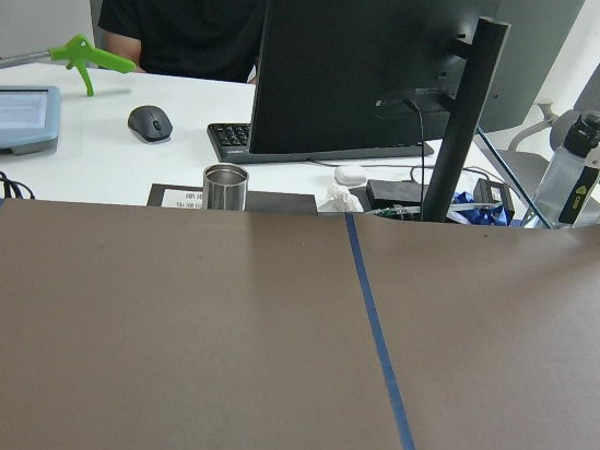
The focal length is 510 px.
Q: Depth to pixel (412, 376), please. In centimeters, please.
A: 44.3
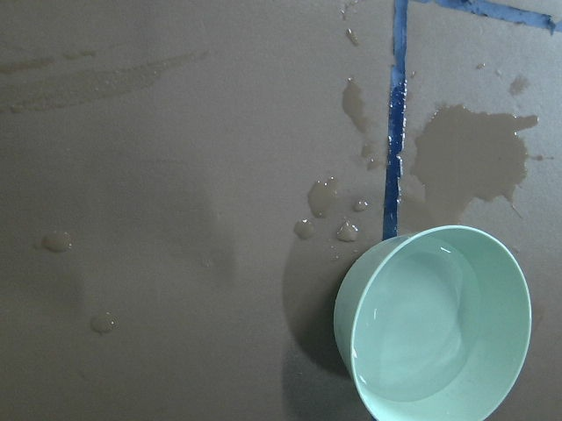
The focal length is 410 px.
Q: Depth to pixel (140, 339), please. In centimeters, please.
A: 21.5
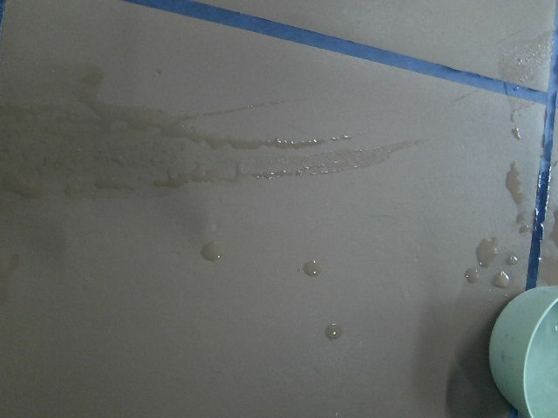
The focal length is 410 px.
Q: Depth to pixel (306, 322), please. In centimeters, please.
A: 27.6
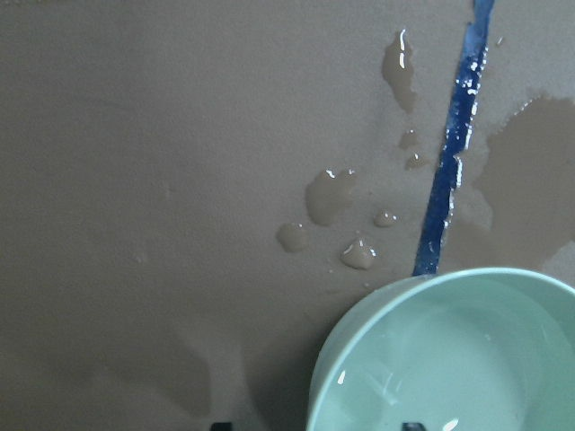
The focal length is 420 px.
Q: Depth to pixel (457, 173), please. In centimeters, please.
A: 17.5
